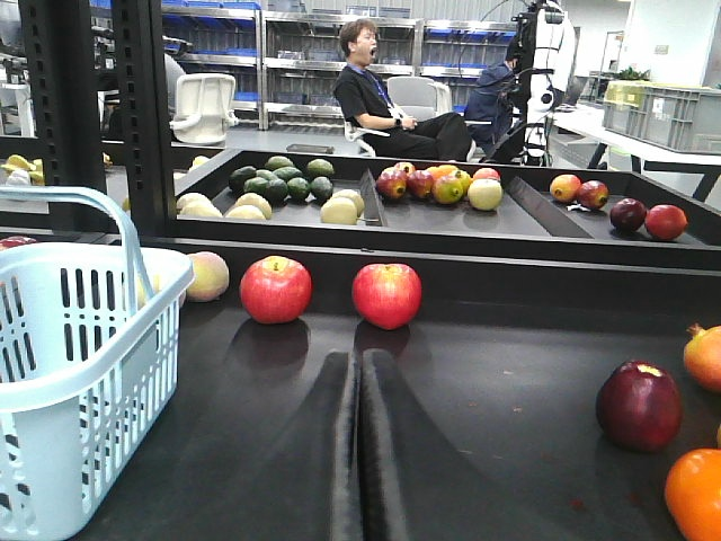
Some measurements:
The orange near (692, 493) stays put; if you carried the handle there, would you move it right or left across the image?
Right
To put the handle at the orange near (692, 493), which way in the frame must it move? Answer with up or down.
Down
